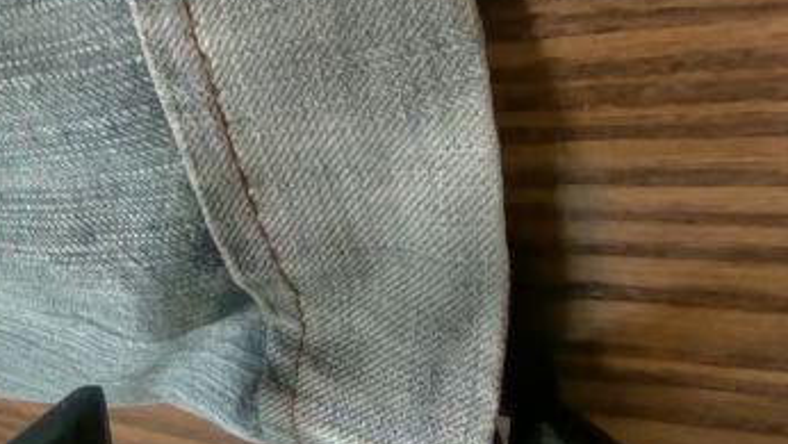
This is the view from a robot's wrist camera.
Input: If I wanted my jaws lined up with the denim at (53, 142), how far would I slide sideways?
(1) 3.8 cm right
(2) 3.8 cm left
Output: 2
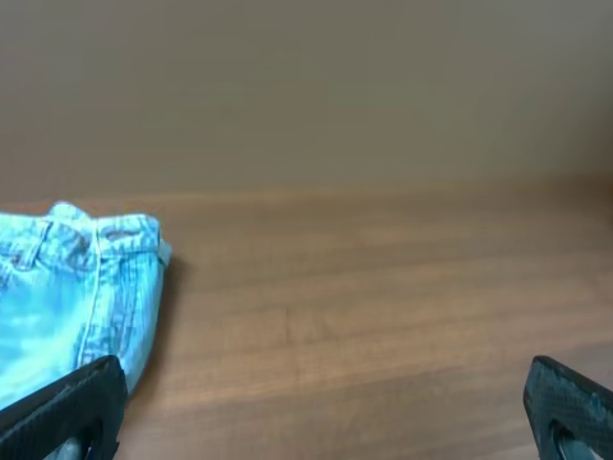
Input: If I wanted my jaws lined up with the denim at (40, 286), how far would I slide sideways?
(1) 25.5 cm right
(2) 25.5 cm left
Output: 2
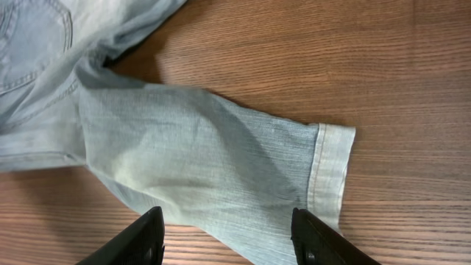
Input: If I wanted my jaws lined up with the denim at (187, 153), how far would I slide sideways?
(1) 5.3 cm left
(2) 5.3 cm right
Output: 1
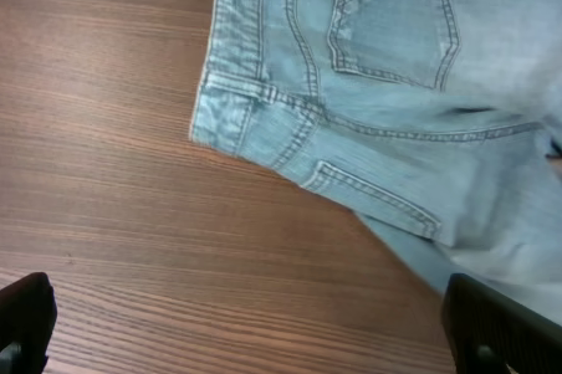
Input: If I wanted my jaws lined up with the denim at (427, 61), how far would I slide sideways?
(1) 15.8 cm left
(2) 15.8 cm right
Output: 2
